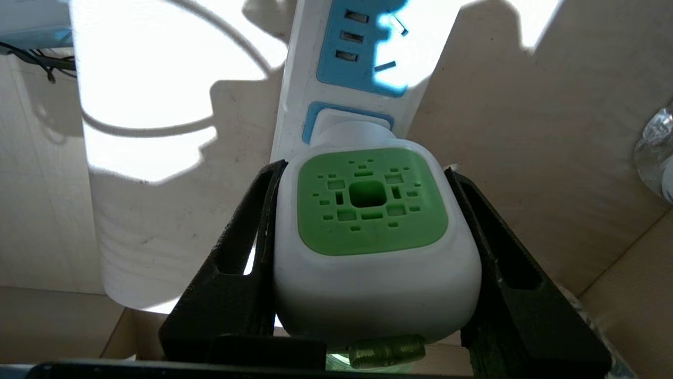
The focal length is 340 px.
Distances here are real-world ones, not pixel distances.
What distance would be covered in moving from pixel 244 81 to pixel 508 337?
148 mm

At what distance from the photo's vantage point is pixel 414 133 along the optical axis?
0.19m

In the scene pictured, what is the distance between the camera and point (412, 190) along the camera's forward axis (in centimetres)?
8.8

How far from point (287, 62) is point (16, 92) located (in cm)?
112.7

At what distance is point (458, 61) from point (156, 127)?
0.15 metres

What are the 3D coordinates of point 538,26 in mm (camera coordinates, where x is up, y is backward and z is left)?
(78, -164, -97)

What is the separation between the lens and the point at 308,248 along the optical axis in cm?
7.9

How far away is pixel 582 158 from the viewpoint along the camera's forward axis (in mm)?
207

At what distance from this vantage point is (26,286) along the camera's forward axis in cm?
124.9

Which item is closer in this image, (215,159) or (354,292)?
(354,292)

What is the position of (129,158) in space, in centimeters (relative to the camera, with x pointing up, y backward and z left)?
(1.7, -18.4, 11.1)

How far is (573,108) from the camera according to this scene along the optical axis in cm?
18.8

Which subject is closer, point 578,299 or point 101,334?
point 578,299

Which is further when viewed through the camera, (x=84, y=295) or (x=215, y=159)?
(x=84, y=295)

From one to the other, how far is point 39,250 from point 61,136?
473 mm

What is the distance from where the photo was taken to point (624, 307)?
25.2 centimetres

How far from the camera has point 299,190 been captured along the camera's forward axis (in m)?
0.09
